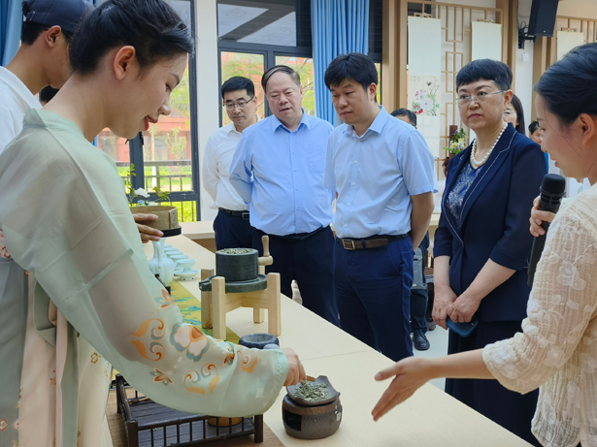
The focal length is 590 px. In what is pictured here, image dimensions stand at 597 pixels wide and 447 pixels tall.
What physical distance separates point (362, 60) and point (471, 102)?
0.77 meters

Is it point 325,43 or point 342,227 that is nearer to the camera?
point 342,227

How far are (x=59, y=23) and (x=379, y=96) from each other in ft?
19.8

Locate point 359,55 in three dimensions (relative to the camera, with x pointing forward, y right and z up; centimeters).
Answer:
(283, 30, 81)

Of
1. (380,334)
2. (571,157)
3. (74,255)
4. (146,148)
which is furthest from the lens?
(146,148)

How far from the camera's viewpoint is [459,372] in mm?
1124

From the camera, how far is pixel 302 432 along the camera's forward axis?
124cm

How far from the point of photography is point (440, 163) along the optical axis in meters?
7.51

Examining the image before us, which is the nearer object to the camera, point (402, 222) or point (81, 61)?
point (81, 61)

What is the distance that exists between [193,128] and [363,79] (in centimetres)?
394

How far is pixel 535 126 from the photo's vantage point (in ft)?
15.7

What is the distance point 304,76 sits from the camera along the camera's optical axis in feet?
22.4

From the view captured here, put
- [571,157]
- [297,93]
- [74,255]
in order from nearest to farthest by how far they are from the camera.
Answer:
[74,255] < [571,157] < [297,93]

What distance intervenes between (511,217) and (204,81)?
486 cm

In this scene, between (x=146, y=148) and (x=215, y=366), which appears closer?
(x=215, y=366)

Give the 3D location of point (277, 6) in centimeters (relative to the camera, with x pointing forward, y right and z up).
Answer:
(670, -24, 248)

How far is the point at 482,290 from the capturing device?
6.60ft

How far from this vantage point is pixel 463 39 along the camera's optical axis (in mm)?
7437

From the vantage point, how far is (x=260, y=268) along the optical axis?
206cm

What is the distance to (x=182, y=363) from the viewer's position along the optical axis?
911 mm

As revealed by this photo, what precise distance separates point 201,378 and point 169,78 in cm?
51

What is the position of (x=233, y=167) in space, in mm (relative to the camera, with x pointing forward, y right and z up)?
(3657, -401, 349)

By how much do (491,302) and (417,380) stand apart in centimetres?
100
